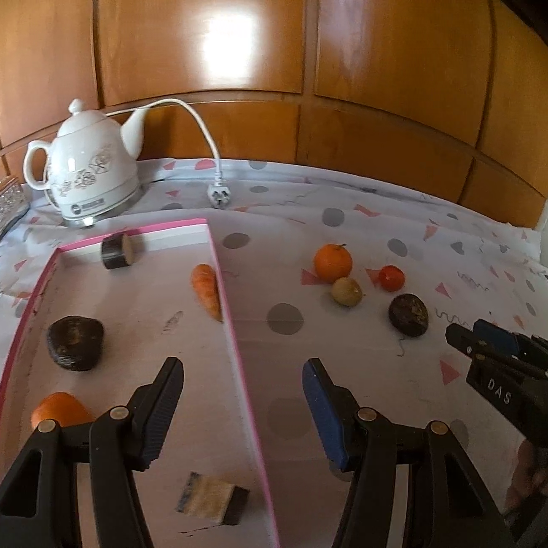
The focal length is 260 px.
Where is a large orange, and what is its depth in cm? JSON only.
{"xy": [331, 259], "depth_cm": 22.6}
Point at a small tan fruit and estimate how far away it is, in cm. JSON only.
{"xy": [345, 290], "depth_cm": 21.2}
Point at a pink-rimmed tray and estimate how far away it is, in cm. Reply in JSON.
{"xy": [149, 311], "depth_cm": 21.0}
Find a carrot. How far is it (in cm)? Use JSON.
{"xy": [202, 276], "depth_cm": 21.4}
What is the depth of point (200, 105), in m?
0.35
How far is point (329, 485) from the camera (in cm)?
11.8
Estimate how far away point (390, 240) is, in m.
0.30
